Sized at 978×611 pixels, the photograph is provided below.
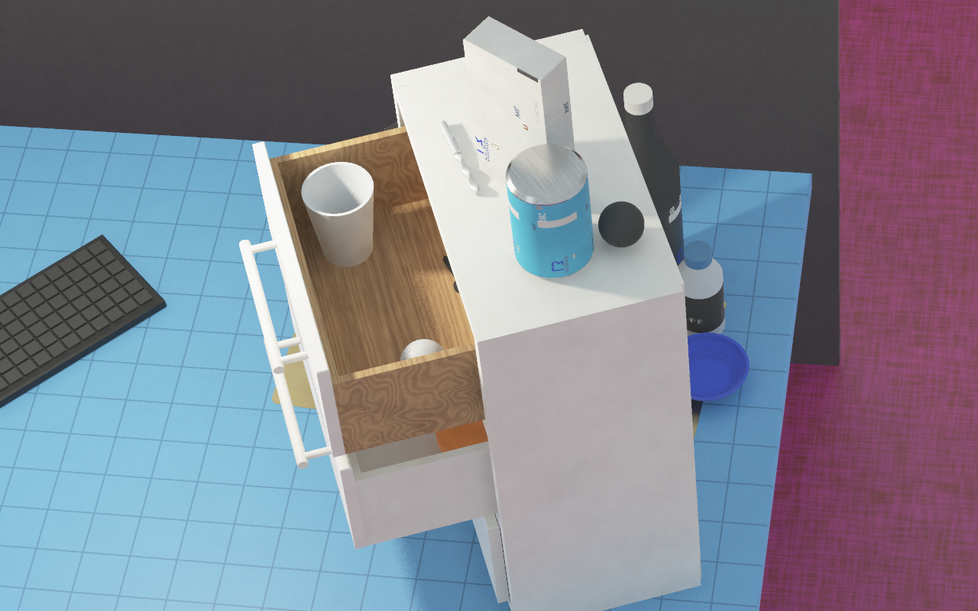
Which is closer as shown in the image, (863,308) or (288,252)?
(288,252)

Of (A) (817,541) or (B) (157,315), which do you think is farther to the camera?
(A) (817,541)

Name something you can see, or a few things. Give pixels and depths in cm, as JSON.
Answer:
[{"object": "can", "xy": [550, 211], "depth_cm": 293.8}, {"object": "cup", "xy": [341, 211], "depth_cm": 325.0}]

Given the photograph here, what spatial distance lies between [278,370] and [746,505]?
0.59 meters

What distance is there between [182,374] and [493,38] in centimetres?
77.1

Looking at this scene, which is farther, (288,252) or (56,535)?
(56,535)

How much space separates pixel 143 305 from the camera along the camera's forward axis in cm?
363.6

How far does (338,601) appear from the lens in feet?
11.07

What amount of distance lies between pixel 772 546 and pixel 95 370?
0.98 metres

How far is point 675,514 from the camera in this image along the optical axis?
324.6 centimetres

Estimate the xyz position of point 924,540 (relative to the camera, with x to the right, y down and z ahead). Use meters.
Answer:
(0.547, 0.295, 4.120)

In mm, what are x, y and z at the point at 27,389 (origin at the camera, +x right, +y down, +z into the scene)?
(-503, 92, 3585)

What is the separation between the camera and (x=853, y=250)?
443.5 cm

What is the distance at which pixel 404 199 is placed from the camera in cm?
328.1

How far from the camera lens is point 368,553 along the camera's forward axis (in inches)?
134.26

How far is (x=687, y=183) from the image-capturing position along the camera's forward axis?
12.146 feet

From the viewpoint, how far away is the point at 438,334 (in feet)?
10.41

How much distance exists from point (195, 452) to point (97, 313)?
8.74 inches
